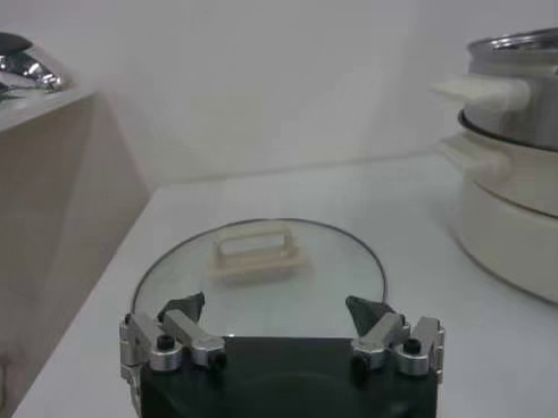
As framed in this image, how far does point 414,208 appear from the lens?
0.545 m

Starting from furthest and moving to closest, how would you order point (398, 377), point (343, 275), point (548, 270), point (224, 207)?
point (224, 207), point (343, 275), point (548, 270), point (398, 377)

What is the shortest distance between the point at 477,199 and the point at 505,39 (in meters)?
0.192

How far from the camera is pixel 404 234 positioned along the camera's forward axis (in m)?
0.486

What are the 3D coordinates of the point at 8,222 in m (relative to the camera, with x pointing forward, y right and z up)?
(0.762, -0.573, -0.028)

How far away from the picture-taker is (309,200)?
1.978 feet

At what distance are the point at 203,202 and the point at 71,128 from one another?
0.303m

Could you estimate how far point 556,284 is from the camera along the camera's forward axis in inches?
13.16

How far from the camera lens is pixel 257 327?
364 millimetres

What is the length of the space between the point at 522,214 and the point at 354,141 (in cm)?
40.3

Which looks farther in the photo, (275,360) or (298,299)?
(298,299)

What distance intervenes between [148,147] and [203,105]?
138 millimetres

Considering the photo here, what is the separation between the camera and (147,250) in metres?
0.511

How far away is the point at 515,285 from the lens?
14.94 inches

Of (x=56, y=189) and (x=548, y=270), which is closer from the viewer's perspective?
(x=548, y=270)

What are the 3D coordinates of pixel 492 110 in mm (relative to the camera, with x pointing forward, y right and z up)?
(314, 176, 81)

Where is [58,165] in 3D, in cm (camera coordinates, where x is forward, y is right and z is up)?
(71.5, -43.4, 8.6)

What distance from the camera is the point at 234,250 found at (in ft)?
1.357

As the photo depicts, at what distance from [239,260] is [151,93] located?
413mm

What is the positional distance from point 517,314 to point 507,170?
0.131 meters

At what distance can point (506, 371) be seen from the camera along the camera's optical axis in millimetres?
297

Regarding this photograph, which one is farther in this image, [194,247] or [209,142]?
[209,142]

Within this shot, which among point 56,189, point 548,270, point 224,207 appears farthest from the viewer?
point 56,189
